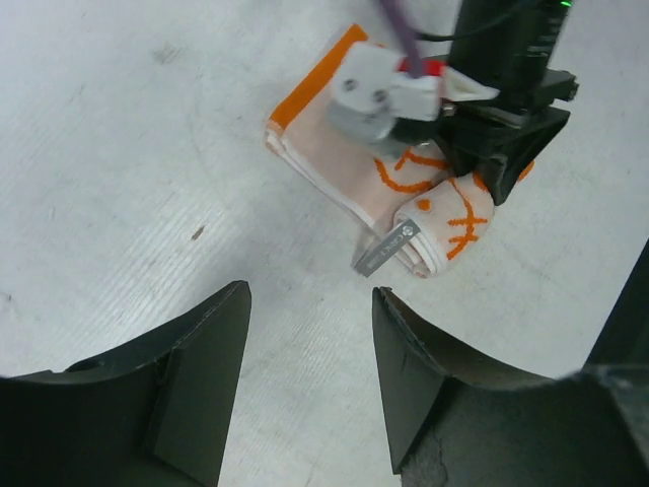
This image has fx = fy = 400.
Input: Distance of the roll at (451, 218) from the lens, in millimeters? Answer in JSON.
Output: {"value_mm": 286}
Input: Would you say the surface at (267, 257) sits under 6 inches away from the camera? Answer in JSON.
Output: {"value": false}
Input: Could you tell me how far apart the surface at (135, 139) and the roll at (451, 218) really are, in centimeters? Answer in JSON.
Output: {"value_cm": 22.9}
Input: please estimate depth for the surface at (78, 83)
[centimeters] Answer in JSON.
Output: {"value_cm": 26.6}
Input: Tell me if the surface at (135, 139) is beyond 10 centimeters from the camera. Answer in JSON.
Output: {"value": true}
